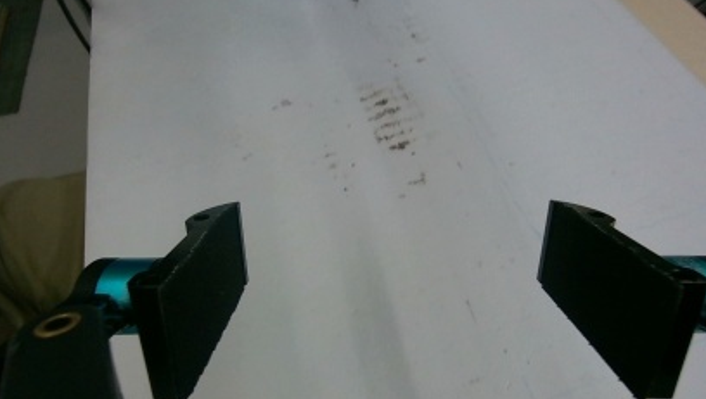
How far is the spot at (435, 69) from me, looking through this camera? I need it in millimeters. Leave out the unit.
329

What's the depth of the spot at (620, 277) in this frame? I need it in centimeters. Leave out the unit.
7.5

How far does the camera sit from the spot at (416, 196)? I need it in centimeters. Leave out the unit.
27.5

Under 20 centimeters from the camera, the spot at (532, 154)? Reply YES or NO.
NO

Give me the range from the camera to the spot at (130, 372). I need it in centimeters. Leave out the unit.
22.5

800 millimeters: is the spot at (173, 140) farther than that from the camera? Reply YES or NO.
NO

